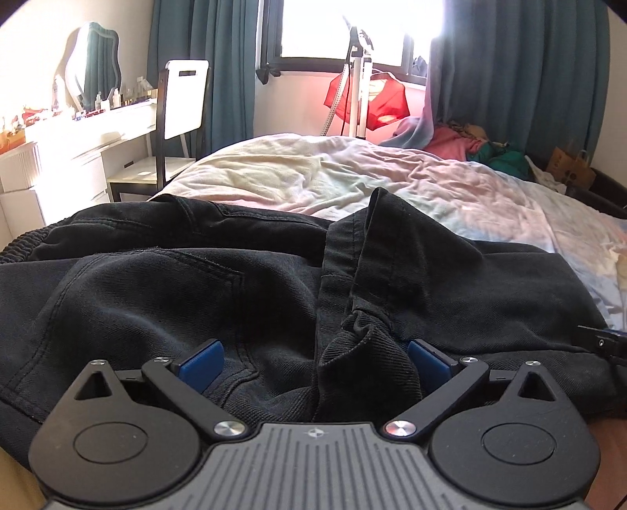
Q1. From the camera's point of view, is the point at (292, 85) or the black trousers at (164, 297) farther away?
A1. The point at (292, 85).

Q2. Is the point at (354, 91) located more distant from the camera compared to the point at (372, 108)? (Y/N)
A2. N.

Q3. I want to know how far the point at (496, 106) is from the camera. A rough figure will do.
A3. 1.3 m.

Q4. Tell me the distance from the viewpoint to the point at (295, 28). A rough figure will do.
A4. 1.4 m.

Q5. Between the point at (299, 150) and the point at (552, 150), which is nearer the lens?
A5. The point at (299, 150).

